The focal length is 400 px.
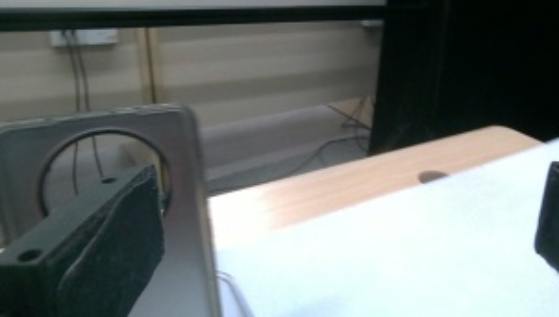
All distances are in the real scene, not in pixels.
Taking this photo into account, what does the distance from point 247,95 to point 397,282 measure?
1378mm

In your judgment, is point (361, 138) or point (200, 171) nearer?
point (200, 171)

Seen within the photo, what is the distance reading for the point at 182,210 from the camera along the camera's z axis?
0.193 meters

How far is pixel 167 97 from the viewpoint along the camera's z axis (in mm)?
1444

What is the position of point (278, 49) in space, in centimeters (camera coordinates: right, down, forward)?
(-0.2, -43.7, 160.8)

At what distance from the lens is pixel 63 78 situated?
4.010ft

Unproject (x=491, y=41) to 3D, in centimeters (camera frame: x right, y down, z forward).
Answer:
(77.1, -42.5, 139.8)

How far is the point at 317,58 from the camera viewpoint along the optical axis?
1.739 meters

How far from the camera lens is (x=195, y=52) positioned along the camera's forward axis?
1.432 metres

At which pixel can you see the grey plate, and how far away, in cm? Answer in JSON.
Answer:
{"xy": [180, 238], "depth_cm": 19.6}

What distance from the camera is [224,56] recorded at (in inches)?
58.93

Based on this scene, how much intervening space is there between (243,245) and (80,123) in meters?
0.200

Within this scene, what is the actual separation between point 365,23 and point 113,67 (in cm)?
109.5

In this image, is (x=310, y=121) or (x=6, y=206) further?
(x=310, y=121)

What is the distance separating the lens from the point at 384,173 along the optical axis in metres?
0.498

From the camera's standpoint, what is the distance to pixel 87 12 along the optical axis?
846mm

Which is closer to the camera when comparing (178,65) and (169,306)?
(169,306)

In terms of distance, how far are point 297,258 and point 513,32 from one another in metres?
1.372
